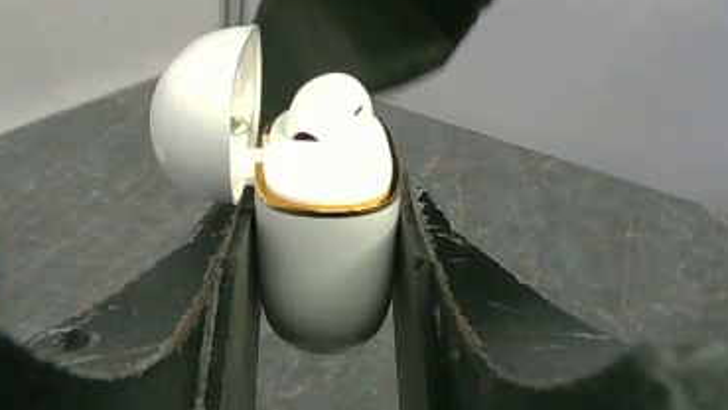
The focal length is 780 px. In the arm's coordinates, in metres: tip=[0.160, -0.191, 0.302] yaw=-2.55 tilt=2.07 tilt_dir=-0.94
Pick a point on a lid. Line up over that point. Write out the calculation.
Lid: pixel (202, 117)
Going straight down, the gripper lands at: (332, 195)
Error right in the picture ~ -0.023 m
Error up in the picture ~ -0.011 m (measured parallel to the ground, though from here the point appears above the landing spot)
Picture right, in the arm's axes = (cos(yaw), sin(yaw)) = (cos(-2.55), sin(-2.55)) = (-0.830, -0.558)
Picture up, in the arm's axes = (-sin(yaw), cos(yaw)) = (0.558, -0.830)
Move = error right * picture right + error up * picture up = -0.023 * (-0.830, -0.558) + (-0.011) * (0.558, -0.830) = (0.013, 0.022) m
New position = tip + move = (0.160, -0.191) + (0.013, 0.022) = (0.173, -0.169) m
Distance to move = sqrt(0.013**2 + 0.022**2) = 0.026 m
Lined up before moving (within 0.02 m)? 0.026 >= 0.02, so no
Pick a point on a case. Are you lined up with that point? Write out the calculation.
Case: pixel (326, 249)
Going straight down, the gripper lands at: (332, 195)
Error right in the picture ~ 0.000 m
Error up in the picture ~ -0.027 m
Picture right, in the arm's axes = (cos(yaw), sin(yaw)) = (cos(-2.55), sin(-2.55)) = (-0.830, -0.558)
Picture up, in the arm's axes = (-sin(yaw), cos(yaw)) = (0.558, -0.830)
Move = error right * picture right + error up * picture up = 0.000 * (-0.830, -0.558) + (-0.027) * (0.558, -0.830) = (-0.015, 0.022) m
New position = tip + move = (0.160, -0.191) + (-0.015, 0.022) = (0.145, -0.169) m
Distance to move = sqrt((-0.015)**2 + 0.022**2) = 0.027 m
Lined up (within 0.02 m)? 0.027 >= 0.02, so no
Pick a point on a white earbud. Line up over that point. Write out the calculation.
White earbud: pixel (334, 105)
Going straight down, the gripper lands at: (332, 195)
Error right in the picture ~ -0.001 m
Error up in the picture ~ -0.004 m
Picture right, in the arm's axes = (cos(yaw), sin(yaw)) = (cos(-2.55), sin(-2.55)) = (-0.830, -0.558)
Picture up, in the arm's axes = (-sin(yaw), cos(yaw)) = (0.558, -0.830)
Move = error right * picture right + error up * picture up = -0.001 * (-0.830, -0.558) + (-0.004) * (0.558, -0.830) = (-0.001, 0.004) m
New position = tip + move = (0.160, -0.191) + (-0.001, 0.004) = (0.159, -0.187) m
Distance to move = sqrt((-0.001)**2 + 0.004**2) = 0.004 m
Lined up before moving (within 0.02 m)? 0.004 < 0.02, so yes
